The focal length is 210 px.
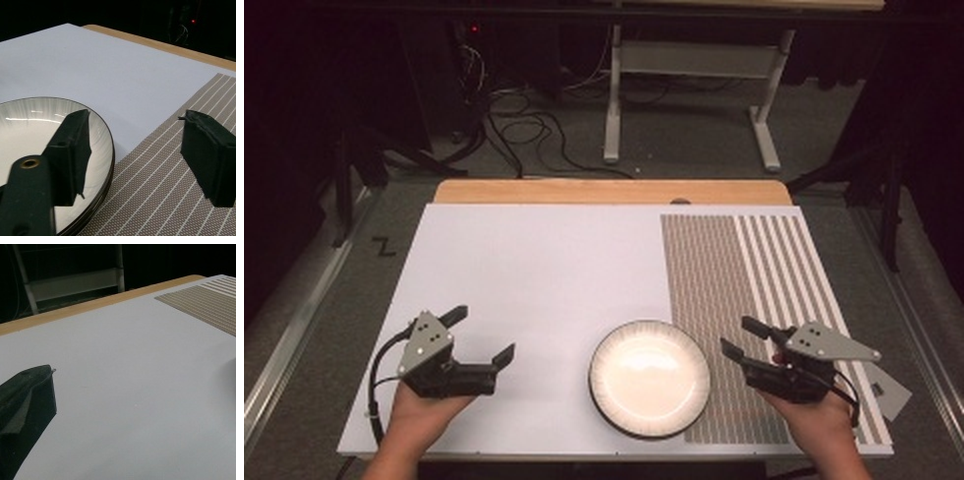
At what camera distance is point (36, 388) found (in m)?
0.076

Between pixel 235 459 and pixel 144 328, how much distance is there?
264 millimetres

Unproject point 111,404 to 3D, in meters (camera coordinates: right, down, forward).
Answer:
(-0.007, 0.050, 0.254)

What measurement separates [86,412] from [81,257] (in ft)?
5.420

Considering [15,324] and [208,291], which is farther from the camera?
[208,291]

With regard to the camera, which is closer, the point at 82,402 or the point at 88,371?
the point at 82,402

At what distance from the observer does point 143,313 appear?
444 millimetres

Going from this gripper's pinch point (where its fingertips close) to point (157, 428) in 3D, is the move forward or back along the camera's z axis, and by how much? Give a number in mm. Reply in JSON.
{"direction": "forward", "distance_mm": 111}

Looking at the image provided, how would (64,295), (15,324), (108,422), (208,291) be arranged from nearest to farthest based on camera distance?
(108,422)
(15,324)
(208,291)
(64,295)

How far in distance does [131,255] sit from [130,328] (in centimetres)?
155.1

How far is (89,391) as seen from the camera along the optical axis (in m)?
0.273

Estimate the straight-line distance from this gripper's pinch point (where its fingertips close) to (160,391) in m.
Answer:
0.159

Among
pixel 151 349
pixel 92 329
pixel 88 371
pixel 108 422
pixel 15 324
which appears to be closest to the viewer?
pixel 108 422

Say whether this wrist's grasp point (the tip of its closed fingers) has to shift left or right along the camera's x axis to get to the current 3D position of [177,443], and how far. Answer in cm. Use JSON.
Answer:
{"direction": "right", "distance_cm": 3.9}

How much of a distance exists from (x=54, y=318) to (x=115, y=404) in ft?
0.954

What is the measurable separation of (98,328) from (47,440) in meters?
0.234

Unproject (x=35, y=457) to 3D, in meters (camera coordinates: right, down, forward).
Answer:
(-0.076, 0.090, 0.207)

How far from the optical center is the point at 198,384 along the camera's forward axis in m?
0.270

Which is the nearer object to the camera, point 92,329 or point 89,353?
point 89,353

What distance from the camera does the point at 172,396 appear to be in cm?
25.6

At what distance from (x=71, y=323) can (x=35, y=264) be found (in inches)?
52.79

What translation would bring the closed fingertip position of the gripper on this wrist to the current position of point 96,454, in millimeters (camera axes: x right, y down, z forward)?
(-40, 80, 93)

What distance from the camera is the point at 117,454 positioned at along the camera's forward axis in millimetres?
203

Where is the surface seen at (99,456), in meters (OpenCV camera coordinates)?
(-0.017, 0.089, 0.203)

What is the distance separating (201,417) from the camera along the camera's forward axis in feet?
0.752

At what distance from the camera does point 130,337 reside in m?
0.370

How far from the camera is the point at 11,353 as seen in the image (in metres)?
0.352
